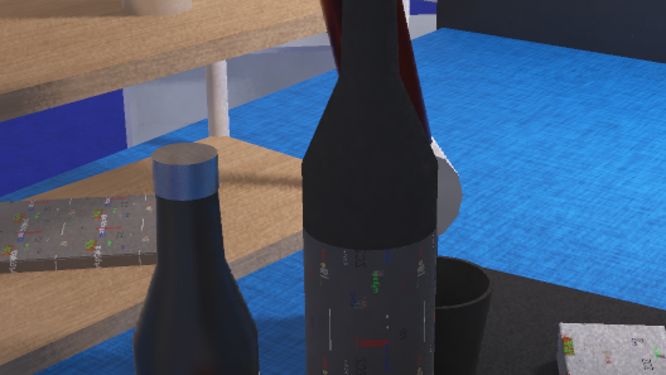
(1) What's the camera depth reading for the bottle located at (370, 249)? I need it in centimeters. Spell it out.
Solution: sixty-three centimetres
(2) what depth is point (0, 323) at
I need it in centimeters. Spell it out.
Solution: eighty-four centimetres
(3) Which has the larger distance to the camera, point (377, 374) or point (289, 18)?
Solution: point (289, 18)
